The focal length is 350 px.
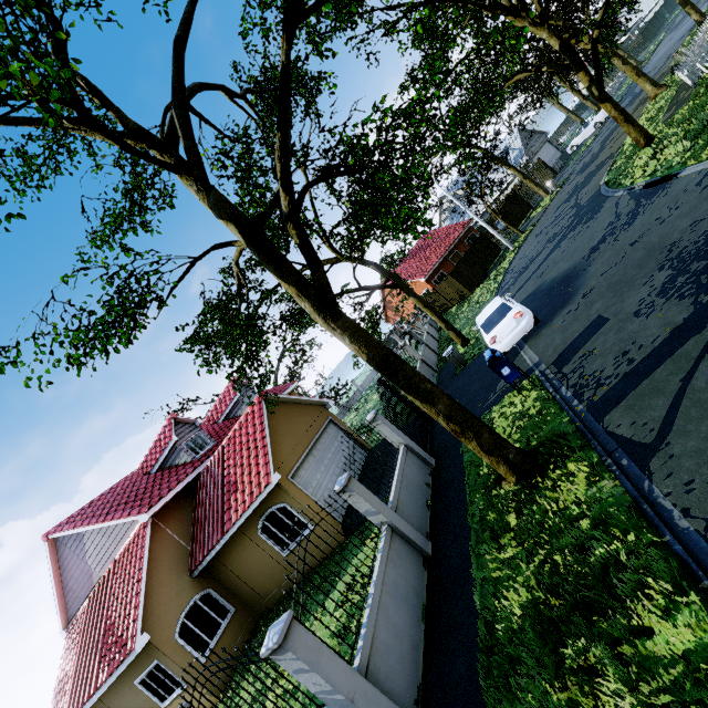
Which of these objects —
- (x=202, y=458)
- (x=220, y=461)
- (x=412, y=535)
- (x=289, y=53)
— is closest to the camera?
(x=289, y=53)

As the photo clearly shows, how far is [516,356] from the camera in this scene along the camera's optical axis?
38.6 ft

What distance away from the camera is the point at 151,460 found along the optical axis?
19172 millimetres

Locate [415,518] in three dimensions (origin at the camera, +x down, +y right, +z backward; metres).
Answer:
(3.91, 1.46, -8.43)

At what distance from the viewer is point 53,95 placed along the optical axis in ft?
16.1

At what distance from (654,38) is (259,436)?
83.7 meters

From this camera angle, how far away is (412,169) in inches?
314

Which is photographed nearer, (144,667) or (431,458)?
(431,458)

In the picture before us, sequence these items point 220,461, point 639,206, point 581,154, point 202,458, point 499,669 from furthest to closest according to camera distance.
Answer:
point 581,154
point 202,458
point 220,461
point 639,206
point 499,669

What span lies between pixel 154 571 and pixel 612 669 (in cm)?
1514

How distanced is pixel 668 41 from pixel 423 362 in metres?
47.4

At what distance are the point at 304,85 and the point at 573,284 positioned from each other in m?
13.4

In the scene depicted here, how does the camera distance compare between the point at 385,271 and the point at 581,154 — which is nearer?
the point at 385,271

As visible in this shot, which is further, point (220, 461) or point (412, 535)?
point (220, 461)

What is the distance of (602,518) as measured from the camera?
493cm

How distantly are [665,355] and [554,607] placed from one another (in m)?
4.58

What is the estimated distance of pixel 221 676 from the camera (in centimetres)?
1235

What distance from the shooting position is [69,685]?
1484 centimetres

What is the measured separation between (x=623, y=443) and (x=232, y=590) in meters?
15.2

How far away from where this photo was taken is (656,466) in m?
4.82

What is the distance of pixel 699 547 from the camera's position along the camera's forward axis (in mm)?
3766

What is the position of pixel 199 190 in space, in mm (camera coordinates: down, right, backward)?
(-3041, -2876, -6598)

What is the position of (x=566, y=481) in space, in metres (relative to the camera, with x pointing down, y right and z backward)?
(2.14, 3.57, -5.94)
